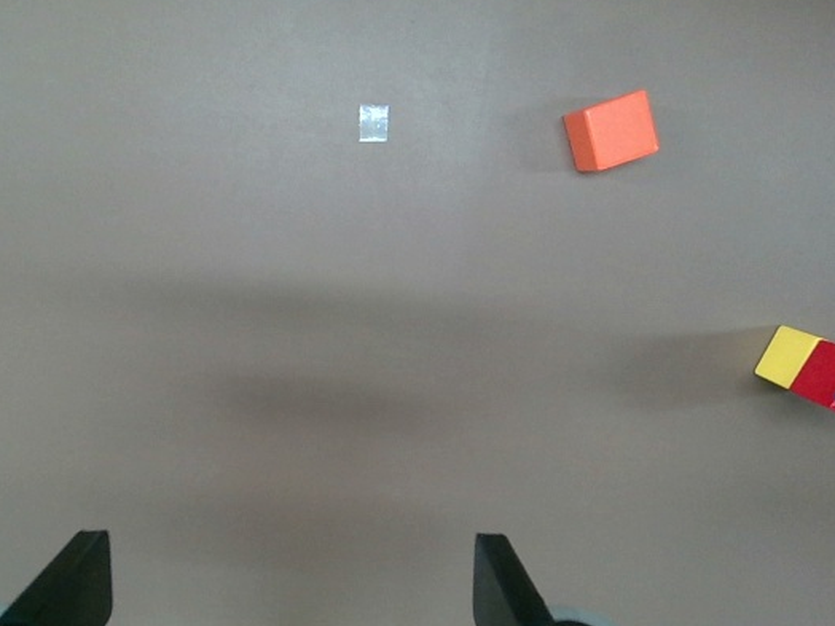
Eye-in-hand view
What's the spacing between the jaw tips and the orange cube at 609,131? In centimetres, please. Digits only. 44.0
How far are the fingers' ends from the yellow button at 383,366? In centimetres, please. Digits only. not in view
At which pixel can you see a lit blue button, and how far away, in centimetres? no lit blue button visible
